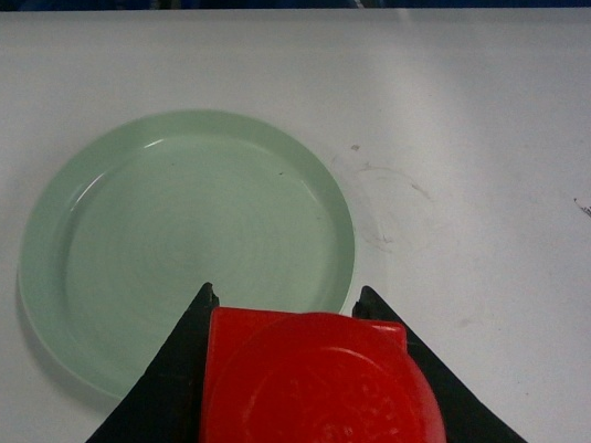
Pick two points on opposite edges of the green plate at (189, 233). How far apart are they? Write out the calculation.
Actual size ≈ 18.4 cm
Endpoints: (23, 300), (332, 177)
Apparent size = sqrt((332 - 23)^2 + (300 - 177)^2) = 333 px
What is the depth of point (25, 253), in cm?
24.2
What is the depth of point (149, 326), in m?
0.232
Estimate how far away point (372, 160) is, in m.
0.306
